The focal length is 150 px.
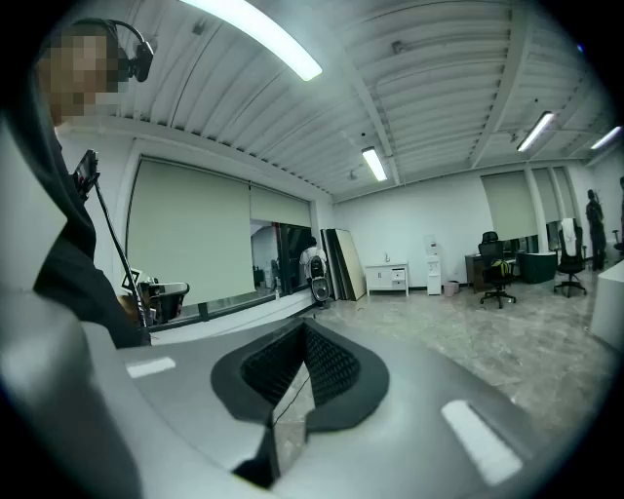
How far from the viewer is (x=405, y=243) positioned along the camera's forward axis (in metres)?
3.462

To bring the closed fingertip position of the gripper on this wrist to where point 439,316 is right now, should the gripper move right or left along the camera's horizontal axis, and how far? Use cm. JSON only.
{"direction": "right", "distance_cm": 207.9}

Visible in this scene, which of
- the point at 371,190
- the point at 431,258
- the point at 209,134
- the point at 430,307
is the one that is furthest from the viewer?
the point at 371,190

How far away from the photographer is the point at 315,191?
149.47 inches

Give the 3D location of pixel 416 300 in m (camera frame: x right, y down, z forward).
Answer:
(2.298, 1.142, 2.639)

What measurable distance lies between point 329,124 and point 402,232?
10.226 ft

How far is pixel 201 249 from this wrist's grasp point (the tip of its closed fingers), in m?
2.316

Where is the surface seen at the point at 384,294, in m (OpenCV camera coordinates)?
(1.945, 1.227, 3.457)

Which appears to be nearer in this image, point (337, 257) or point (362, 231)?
point (337, 257)

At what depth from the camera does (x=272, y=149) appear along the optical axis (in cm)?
217.0

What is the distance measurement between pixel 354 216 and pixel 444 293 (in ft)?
10.281

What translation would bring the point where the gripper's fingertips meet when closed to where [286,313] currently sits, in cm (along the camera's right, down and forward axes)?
(-40.8, 115.8, 244.3)

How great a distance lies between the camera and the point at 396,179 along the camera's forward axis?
10.089 feet

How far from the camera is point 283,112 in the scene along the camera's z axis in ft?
4.797

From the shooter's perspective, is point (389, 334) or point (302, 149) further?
point (302, 149)

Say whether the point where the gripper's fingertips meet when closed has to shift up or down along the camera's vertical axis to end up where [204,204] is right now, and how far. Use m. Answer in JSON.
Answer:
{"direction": "up", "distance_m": 0.701}

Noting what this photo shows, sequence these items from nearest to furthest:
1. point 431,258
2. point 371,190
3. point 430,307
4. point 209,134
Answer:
point 209,134 < point 430,307 < point 431,258 < point 371,190

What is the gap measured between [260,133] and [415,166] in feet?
11.044

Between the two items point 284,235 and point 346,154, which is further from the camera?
point 284,235

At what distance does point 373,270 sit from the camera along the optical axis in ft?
11.558

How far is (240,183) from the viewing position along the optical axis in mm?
2409

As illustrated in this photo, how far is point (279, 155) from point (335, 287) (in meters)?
3.217

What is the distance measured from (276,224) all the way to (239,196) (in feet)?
3.248

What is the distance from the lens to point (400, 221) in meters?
3.530

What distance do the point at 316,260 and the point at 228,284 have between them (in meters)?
1.674

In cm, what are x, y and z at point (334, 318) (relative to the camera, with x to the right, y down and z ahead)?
(47.7, 130.4, 253.3)

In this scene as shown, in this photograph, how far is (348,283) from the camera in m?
3.496
